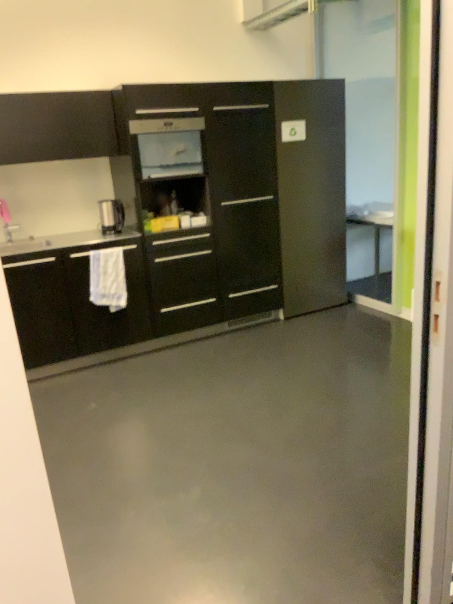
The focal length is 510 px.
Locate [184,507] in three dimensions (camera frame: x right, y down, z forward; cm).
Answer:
(-17, 88, 211)

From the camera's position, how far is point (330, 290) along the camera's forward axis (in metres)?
4.43

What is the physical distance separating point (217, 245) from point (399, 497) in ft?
7.57

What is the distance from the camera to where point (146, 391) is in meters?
3.15

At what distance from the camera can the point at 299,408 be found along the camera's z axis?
9.26 ft

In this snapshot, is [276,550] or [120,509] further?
[120,509]

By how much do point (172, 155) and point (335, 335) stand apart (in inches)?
69.8

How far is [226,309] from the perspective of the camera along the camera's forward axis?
159 inches

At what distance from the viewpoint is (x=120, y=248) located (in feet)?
11.5

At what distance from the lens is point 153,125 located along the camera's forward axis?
11.3ft

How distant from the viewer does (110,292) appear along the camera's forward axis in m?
3.54

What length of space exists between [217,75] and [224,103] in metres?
0.66

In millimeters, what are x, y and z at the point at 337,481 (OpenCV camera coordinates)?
(484, 804, 2193)

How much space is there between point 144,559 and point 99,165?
116 inches

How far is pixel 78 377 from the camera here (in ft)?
11.2

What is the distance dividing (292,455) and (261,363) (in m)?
1.08

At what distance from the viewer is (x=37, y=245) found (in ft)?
11.8

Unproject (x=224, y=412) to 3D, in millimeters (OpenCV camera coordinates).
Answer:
(-8, 658, 2840)

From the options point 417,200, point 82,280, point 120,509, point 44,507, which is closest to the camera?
point 44,507

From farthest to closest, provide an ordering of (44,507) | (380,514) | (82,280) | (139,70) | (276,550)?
(139,70), (82,280), (380,514), (276,550), (44,507)

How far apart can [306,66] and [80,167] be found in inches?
86.8

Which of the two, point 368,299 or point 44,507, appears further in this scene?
point 368,299

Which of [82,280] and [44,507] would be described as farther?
[82,280]
